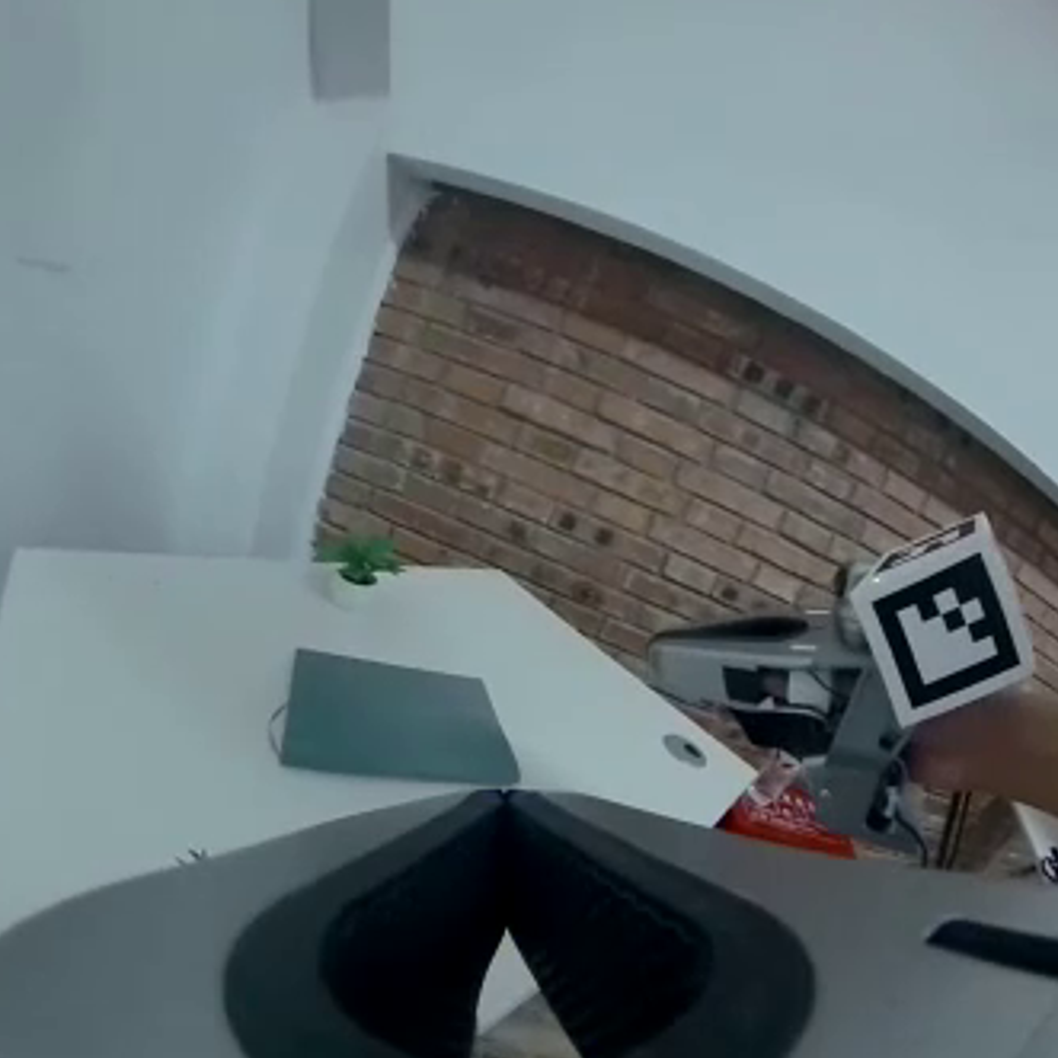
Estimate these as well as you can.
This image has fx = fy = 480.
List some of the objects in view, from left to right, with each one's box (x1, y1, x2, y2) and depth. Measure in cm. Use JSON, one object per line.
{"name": "dark green notebook", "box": [281, 649, 518, 786], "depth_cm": 42.2}
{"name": "small green potted plant", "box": [316, 534, 406, 611], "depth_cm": 59.7}

